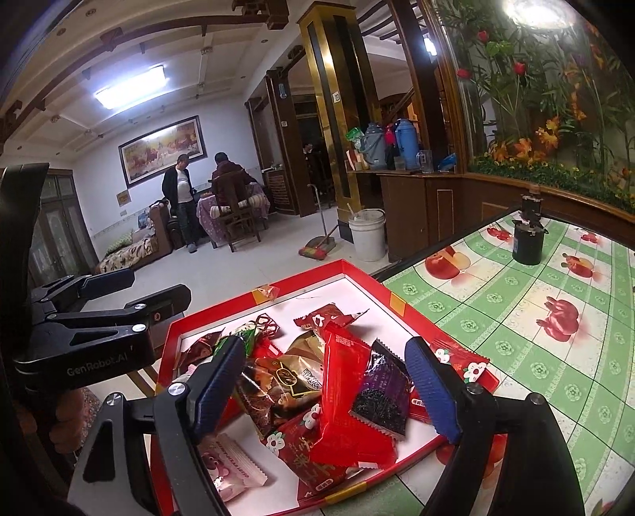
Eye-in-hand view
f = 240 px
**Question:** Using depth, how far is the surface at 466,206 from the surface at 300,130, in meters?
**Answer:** 3.48 m

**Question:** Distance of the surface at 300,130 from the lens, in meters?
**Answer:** 3.74 m

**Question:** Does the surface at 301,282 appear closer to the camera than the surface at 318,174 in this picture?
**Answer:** yes

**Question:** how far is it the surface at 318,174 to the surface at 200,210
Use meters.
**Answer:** 1.94 m

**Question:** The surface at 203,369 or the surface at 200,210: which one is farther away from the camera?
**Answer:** the surface at 200,210

